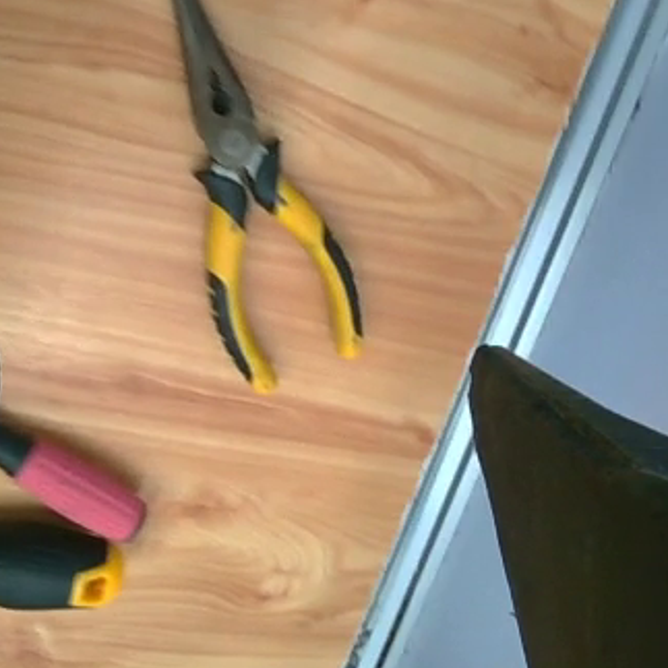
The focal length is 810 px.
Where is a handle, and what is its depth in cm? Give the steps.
Position in the image: (15, 565)
Opposite edges: (35, 524), (35, 609)
Apparent size = 609 - 524 = 85 px
Actual size: about 3.3 cm
Distance from the camera = focal length * actual size / apparent size = 810 * 3.3 / 85 = 31.4 cm
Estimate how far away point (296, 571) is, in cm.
38.1
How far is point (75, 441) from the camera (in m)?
0.33
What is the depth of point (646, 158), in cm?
35.9
